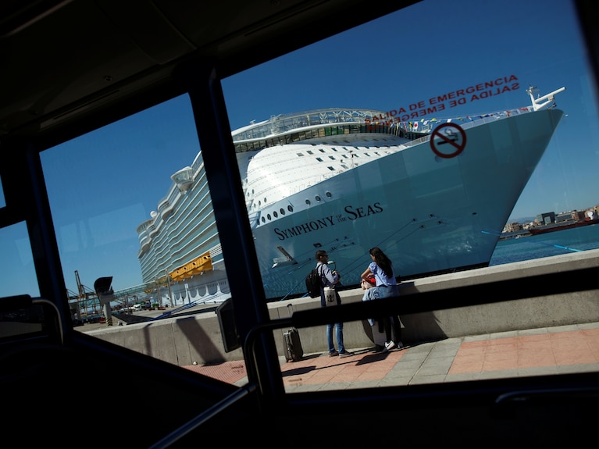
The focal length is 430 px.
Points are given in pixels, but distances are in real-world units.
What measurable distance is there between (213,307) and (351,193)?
2508 millimetres

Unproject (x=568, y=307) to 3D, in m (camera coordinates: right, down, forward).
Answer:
(2.30, 0.71, 3.68)

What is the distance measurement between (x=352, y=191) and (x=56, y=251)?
316 cm

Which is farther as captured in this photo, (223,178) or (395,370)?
(395,370)

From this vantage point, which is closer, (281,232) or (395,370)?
(395,370)

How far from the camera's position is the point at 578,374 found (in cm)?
204

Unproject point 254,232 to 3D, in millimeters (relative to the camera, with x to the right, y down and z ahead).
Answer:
(-313, 54, 2997)

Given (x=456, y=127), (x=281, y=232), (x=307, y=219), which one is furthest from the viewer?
(x=307, y=219)

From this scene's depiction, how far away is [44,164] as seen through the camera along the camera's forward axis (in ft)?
12.1

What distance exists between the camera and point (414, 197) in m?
5.25

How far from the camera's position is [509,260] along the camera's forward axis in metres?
3.63

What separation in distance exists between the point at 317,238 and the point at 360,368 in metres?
1.55

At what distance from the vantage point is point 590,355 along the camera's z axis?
2783 millimetres

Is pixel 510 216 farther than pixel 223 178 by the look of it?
Yes

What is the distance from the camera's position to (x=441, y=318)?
13.7 feet

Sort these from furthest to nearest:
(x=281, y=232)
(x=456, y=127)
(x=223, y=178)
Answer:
1. (x=281, y=232)
2. (x=456, y=127)
3. (x=223, y=178)

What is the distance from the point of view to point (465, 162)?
4.49m

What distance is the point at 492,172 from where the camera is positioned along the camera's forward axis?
4.31m

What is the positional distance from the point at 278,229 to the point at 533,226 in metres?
2.11

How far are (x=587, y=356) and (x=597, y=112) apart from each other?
2688 mm

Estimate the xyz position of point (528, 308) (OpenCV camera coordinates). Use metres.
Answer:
(2.04, 0.75, 3.82)

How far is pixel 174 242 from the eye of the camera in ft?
11.8

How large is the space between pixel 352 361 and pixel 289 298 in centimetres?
84
